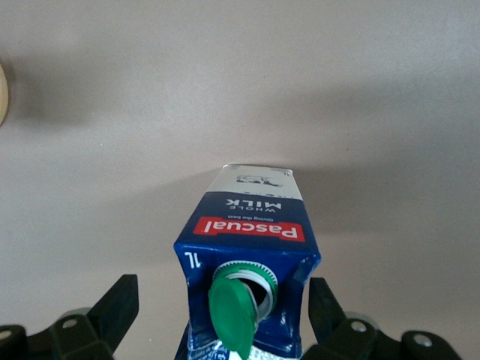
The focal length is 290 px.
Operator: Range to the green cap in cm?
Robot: Its depth is about 12.3 cm.
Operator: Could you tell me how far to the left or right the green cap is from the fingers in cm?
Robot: It's 0.6 cm right.
